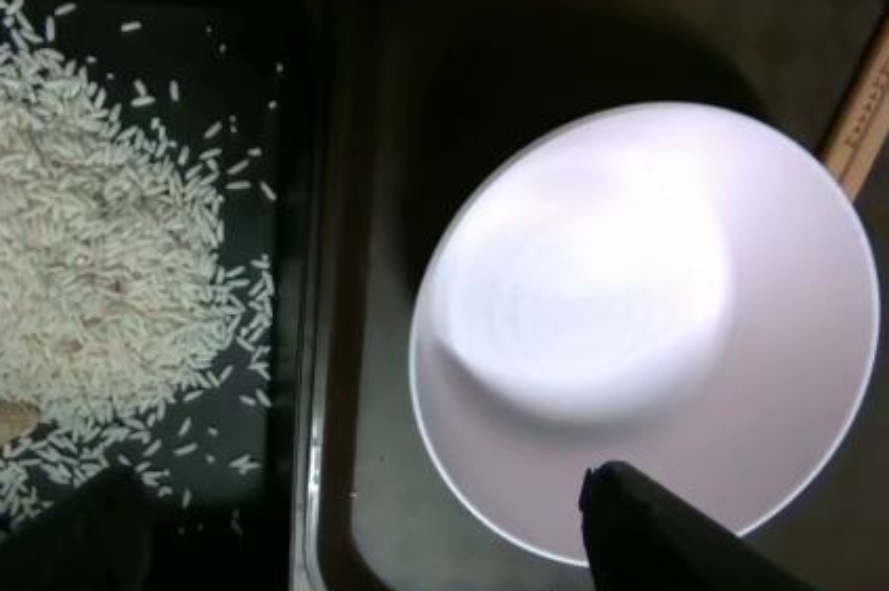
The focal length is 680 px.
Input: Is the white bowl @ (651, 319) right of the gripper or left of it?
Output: right
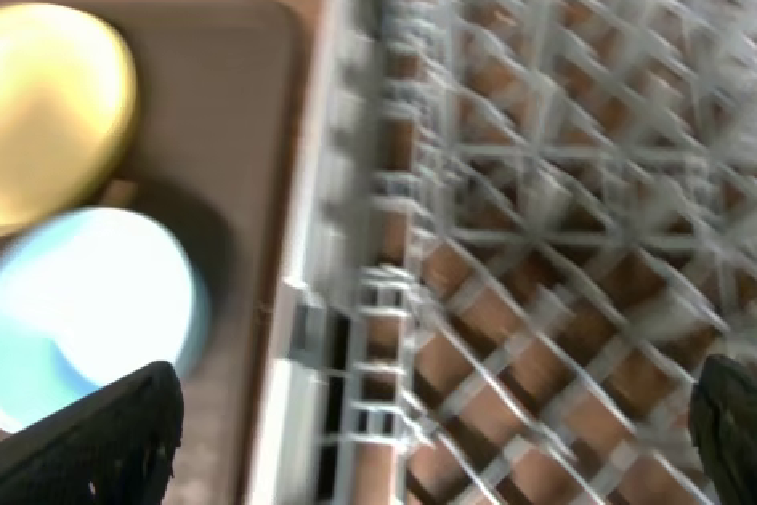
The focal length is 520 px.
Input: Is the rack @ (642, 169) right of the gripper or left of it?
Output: right
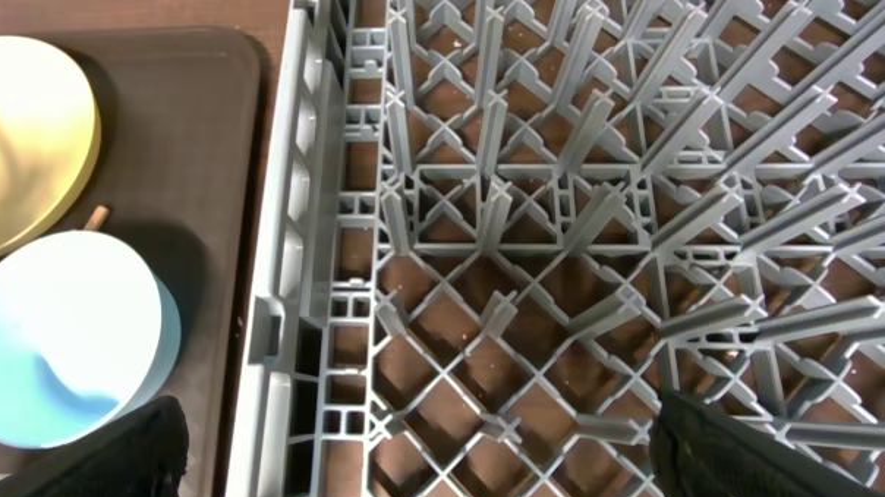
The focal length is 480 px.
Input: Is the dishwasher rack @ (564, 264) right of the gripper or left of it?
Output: right
